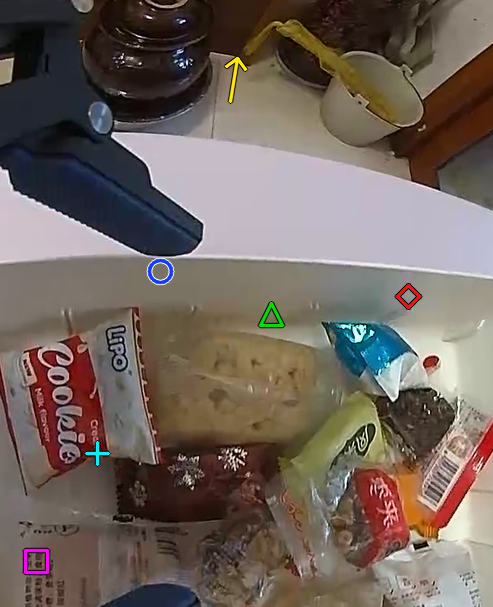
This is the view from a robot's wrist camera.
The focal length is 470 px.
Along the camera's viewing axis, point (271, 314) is twenty-three centimetres out.
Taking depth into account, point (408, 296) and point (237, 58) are one hundred nineteen centimetres apart.
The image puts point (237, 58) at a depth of one hundred eighteen centimetres.
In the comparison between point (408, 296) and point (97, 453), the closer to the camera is point (97, 453).
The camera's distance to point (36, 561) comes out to fifteen centimetres.
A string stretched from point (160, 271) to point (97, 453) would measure eight centimetres.
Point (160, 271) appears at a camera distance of seventeen centimetres.
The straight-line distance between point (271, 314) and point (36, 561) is fifteen centimetres.
